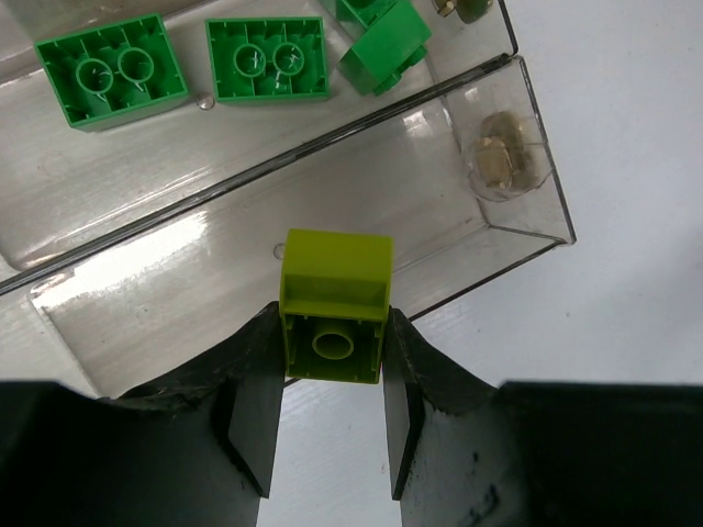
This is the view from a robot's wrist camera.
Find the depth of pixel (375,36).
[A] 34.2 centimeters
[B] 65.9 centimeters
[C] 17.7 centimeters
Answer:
C
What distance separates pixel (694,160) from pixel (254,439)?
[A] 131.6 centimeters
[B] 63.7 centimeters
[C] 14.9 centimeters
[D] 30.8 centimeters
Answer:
D
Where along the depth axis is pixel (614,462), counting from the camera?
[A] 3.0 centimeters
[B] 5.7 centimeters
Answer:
A
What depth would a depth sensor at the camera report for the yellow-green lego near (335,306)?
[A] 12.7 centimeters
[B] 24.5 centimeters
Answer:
A
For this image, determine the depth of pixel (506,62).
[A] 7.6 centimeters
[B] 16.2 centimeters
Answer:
B
